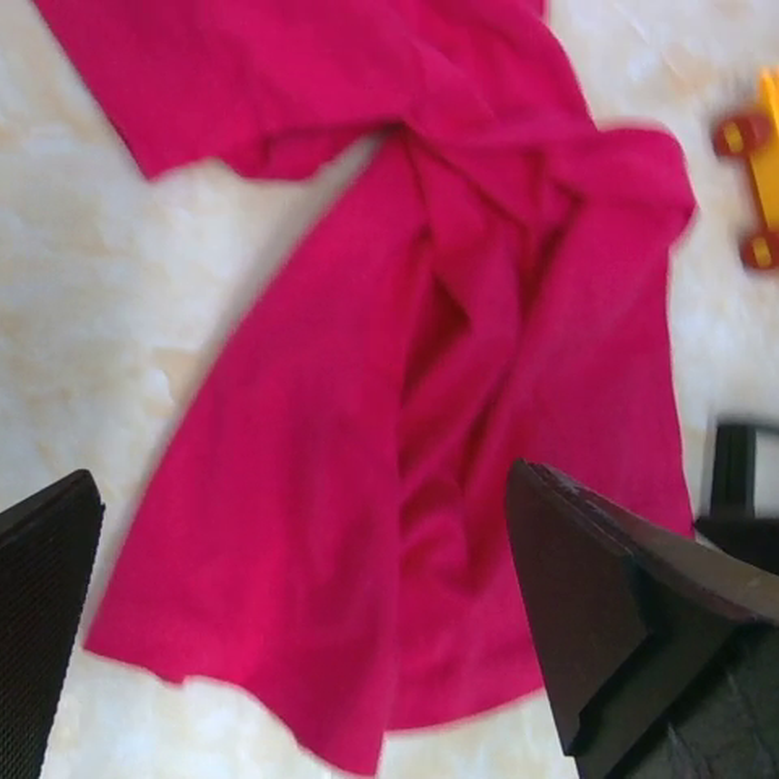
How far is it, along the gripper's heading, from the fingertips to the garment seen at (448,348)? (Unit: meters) 0.134 m
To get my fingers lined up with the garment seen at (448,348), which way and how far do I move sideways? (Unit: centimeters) right by 6.1 cm
